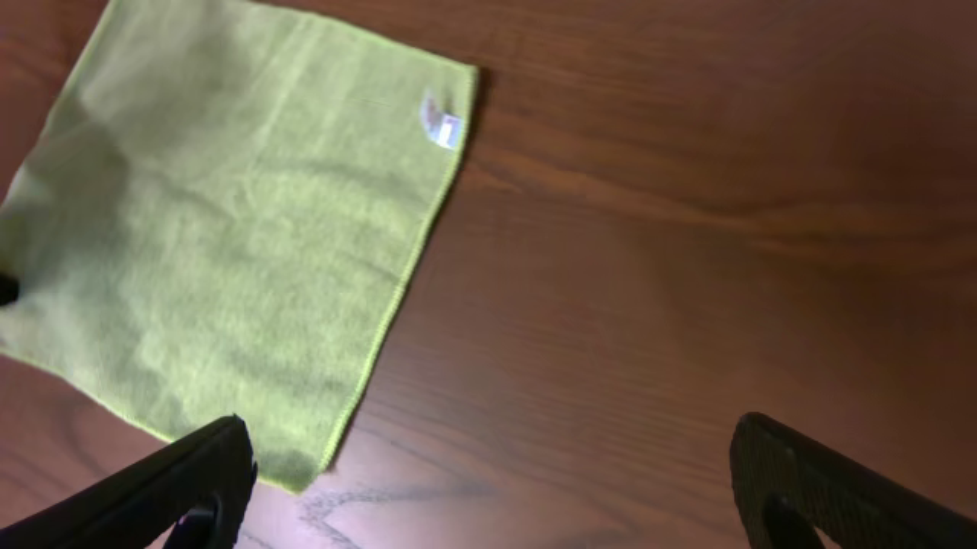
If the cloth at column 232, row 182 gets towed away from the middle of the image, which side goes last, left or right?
Right
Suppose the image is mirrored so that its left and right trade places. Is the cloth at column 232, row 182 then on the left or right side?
Right
